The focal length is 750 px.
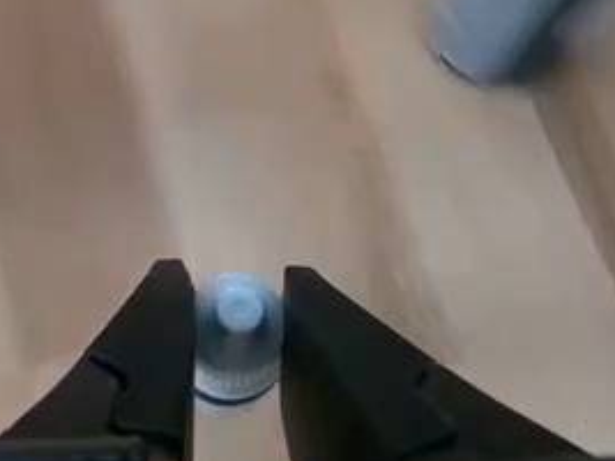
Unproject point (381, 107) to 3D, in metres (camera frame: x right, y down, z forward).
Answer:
(0.017, -0.029, 0.179)

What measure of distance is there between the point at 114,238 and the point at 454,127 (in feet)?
0.272

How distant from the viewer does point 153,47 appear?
17.9 centimetres

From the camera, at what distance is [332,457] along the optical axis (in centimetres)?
8.3

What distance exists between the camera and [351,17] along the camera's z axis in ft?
0.605

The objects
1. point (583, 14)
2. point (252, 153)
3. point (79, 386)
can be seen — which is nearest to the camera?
point (79, 386)

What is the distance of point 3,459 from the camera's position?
34mm

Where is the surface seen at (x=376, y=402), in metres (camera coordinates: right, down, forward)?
(0.006, 0.016, 0.072)

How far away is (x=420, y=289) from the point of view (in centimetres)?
17.0

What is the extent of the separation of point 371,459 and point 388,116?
0.118 metres

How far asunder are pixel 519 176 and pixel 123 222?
0.297 ft

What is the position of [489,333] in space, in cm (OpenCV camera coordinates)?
(3.7, 2.1, 16.8)

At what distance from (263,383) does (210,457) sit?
0.058 m

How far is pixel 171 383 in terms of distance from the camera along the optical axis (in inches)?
2.76

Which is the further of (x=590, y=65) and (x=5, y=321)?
(x=590, y=65)

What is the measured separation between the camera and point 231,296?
0.340ft

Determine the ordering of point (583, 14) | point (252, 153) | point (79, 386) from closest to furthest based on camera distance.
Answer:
point (79, 386) < point (583, 14) < point (252, 153)

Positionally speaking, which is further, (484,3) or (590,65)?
(590,65)

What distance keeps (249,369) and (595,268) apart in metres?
0.099

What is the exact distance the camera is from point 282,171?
0.174 m

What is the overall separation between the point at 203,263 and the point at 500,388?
68mm

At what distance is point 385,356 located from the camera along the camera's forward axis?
8.0 cm
